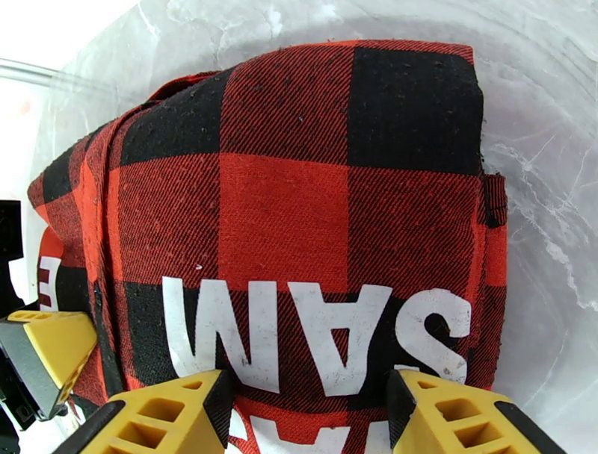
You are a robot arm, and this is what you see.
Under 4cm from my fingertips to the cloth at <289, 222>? No.
